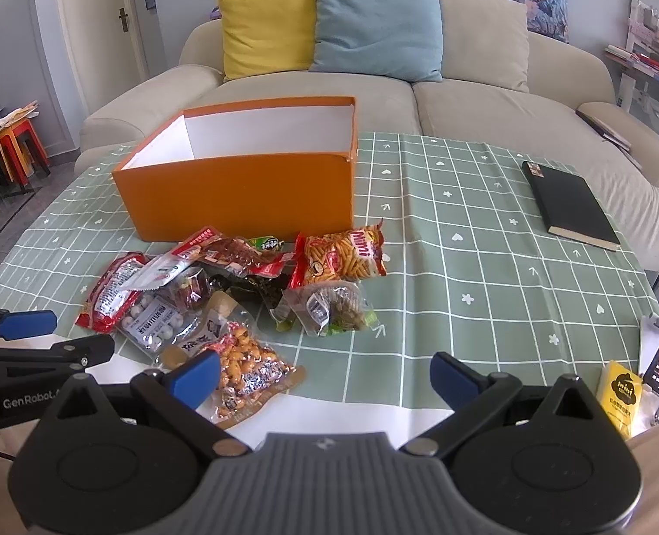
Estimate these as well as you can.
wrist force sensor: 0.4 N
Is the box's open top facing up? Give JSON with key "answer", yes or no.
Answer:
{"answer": "yes"}
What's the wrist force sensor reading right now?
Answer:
The wrist force sensor reads 0.4 N.
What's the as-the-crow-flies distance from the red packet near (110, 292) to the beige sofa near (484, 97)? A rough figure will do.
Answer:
That's roughly 994 mm.
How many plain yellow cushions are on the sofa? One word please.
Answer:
One
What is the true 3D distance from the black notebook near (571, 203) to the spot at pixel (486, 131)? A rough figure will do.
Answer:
Straight line: 295 mm.
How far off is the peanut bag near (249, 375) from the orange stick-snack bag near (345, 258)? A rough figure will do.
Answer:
~141 mm
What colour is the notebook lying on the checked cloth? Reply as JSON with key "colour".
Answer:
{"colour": "black"}
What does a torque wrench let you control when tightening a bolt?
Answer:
The tightening torque
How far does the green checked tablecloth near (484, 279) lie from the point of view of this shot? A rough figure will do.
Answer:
Maybe 336 mm.
